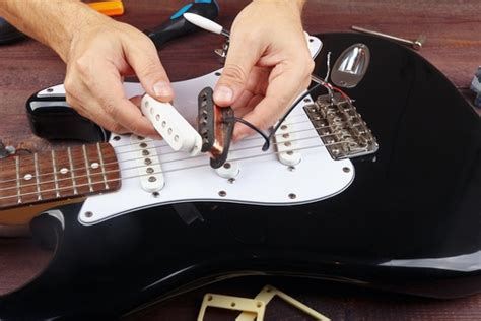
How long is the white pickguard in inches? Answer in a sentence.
At its longest, the white pickguard measures roughly 10.1 inches.
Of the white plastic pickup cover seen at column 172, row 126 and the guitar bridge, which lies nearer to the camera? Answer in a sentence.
Of the white plastic pickup cover seen at column 172, row 126 and the guitar bridge, the lower depth value goes to the white plastic pickup cover.
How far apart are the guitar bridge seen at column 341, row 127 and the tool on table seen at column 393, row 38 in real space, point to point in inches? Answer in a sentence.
From the guitar bridge seen at column 341, row 127 to the tool on table seen at column 393, row 38 it is 8.9 inches.
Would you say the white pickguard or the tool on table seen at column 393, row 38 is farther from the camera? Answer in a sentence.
Comparing the white pickguard with the tool on table seen at column 393, row 38, the object at greater depth is the tool on table.
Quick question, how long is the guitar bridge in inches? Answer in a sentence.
The physical length of the guitar bridge comes to roughly 3.0 inches.
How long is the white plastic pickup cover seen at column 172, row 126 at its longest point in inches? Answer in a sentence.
Lengthwise, the white plastic pickup cover seen at column 172, row 126 comes in at around 2.7 inches.
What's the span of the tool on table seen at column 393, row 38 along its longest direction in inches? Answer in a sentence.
The actual length of the tool on table seen at column 393, row 38 is close to 3.6 inches.
